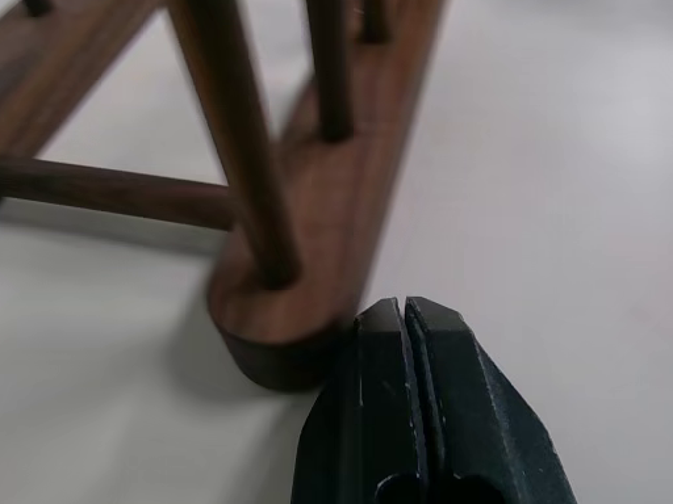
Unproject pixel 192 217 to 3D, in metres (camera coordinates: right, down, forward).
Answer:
(-0.029, -0.007, 0.105)

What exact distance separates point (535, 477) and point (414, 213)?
0.220 ft

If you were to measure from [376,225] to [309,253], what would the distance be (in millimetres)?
15

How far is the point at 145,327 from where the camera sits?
0.10m

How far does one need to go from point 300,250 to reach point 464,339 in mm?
32

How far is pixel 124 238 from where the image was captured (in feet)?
0.38

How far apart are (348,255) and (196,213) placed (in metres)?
0.03

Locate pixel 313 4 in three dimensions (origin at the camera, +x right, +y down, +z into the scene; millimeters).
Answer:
(-4, -41, 87)

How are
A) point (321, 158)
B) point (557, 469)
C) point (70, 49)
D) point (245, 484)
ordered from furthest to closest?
point (70, 49) > point (321, 158) > point (245, 484) > point (557, 469)

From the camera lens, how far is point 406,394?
0.218ft

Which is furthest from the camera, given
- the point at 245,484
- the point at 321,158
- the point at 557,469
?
the point at 321,158

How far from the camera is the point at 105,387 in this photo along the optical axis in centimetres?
9.4

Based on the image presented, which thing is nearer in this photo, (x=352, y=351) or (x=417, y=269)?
(x=352, y=351)

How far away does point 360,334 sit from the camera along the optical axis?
0.08 meters

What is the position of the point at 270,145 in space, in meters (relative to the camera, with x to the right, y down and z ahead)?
(-0.008, -0.013, 0.066)

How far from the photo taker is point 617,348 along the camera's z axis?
0.302 ft

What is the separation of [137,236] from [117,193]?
0.041 feet

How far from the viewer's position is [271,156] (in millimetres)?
67

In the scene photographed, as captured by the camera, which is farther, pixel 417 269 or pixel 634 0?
pixel 634 0

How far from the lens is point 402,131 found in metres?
0.11

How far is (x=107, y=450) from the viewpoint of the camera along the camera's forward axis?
87 mm
